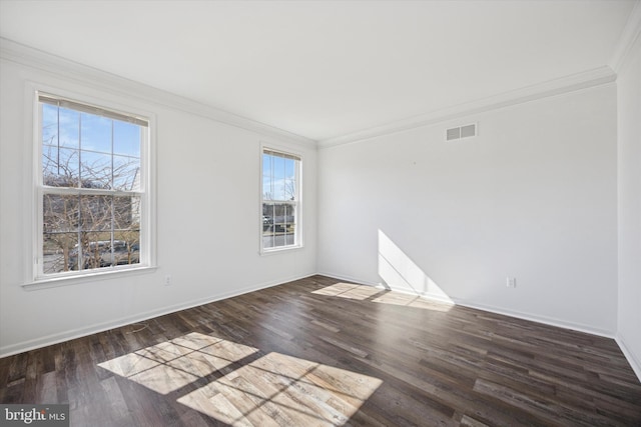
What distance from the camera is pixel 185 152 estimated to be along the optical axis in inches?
138

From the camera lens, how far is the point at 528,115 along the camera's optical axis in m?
3.21

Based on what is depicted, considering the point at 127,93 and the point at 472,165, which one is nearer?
the point at 127,93

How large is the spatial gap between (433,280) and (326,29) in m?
3.47

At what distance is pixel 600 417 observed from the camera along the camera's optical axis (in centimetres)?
168

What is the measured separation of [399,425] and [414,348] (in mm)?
1014

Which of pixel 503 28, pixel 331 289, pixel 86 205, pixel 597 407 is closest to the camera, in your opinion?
pixel 597 407

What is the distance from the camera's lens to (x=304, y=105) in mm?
3615

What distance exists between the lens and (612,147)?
2.76 meters

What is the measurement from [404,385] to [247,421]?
1118 millimetres

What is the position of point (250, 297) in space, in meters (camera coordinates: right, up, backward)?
(-1.04, -1.26, -4.00)

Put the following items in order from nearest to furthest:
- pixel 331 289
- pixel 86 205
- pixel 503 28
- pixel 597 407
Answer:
pixel 597 407 → pixel 503 28 → pixel 86 205 → pixel 331 289

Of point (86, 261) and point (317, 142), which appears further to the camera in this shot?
point (317, 142)

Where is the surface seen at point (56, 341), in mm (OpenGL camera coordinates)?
(-2543, -1236, -2580)

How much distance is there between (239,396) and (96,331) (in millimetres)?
2014

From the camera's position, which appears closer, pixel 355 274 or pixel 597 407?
pixel 597 407

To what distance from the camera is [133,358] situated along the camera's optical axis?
234 cm

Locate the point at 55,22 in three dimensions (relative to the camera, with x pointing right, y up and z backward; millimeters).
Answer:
(-2051, 1481, -2072)

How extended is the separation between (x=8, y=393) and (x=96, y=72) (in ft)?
9.33

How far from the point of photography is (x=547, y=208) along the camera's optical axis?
308 centimetres

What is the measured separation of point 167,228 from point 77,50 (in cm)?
193

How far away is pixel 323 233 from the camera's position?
545 centimetres

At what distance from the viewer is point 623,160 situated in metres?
2.57
